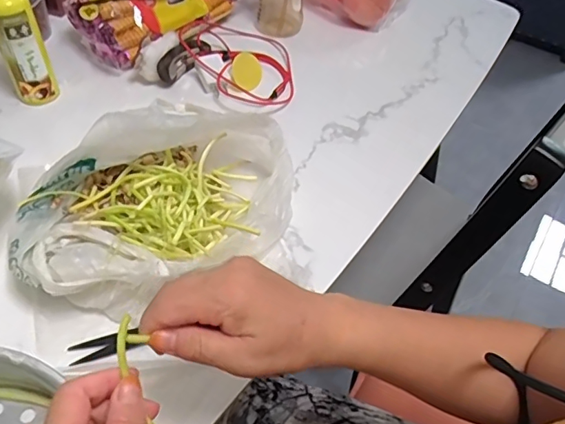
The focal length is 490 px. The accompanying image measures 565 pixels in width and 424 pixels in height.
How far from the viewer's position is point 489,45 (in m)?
0.818

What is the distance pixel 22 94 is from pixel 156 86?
17.1 centimetres

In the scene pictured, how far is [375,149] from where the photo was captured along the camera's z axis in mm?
667

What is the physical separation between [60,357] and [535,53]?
7.582 ft

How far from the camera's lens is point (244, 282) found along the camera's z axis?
29.8 cm

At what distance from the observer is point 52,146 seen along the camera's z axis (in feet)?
2.439

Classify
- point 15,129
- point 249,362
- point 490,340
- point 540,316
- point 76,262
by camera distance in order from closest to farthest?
point 249,362, point 490,340, point 76,262, point 15,129, point 540,316

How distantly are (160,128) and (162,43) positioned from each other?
24.6 cm

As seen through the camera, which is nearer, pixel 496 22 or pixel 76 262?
pixel 76 262

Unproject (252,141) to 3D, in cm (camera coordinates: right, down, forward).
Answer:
(-3.5, -8.2, 57.4)

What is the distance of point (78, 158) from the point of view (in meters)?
0.514

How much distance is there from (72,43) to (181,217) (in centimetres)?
42.9

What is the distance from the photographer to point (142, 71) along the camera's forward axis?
68.4 cm

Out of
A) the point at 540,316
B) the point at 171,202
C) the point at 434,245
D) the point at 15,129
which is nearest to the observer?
the point at 171,202

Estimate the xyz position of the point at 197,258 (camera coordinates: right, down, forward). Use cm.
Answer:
(-8.0, 4.4, 46.3)

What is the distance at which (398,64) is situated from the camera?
2.745ft

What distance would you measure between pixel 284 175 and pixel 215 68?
9.27 inches

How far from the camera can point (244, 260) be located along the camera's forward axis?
31.4cm

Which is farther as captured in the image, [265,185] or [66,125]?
[66,125]

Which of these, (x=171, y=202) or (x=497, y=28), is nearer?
(x=171, y=202)

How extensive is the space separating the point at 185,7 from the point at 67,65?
19.6cm

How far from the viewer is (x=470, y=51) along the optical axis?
2.653 feet

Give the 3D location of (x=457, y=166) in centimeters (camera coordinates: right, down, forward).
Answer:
(59.3, -15.4, 166.1)
